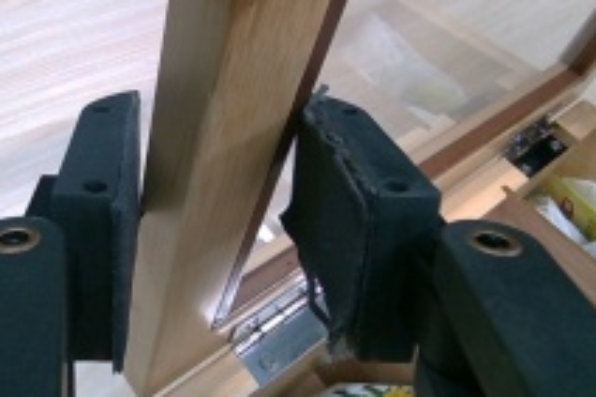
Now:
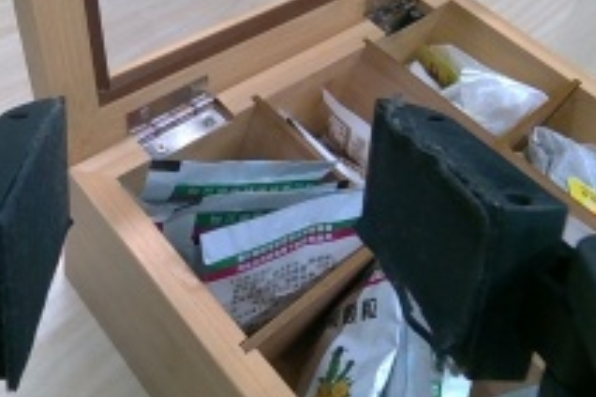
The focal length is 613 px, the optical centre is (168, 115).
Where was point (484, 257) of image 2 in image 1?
on the gripper
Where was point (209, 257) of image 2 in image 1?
out of view
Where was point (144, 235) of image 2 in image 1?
out of view
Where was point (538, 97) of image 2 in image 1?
out of view
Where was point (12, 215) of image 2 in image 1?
on the gripper
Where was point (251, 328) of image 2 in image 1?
out of view
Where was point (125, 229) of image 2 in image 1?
out of view
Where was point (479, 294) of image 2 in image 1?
on the gripper
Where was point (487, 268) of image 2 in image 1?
on the gripper
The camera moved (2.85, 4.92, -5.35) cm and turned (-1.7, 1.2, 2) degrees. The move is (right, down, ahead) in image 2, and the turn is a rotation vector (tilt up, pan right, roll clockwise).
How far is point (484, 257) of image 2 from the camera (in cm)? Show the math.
In image 1: it moves with the camera, so can't triangulate
Depth ≈ 7.3 cm
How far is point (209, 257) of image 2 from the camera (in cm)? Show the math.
In image 1: out of view, so can't triangulate
Depth ≈ 18.0 cm
